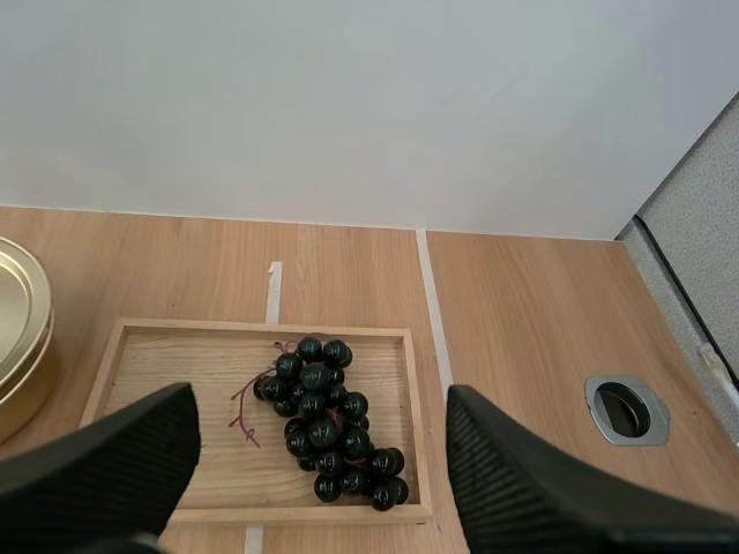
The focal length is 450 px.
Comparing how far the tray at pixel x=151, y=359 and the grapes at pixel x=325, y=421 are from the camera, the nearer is the grapes.
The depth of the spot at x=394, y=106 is 40.5 centimeters.
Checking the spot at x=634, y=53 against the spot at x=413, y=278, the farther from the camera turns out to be the spot at x=413, y=278.
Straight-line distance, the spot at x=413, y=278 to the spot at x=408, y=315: 4.9 centimeters.
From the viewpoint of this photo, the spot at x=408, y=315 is 45.9 centimeters away.
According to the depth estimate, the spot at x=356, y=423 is 33.8 centimeters from the camera.
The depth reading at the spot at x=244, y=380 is 38.4 centimeters.
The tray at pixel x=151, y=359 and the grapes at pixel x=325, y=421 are 17.0 centimeters apart.
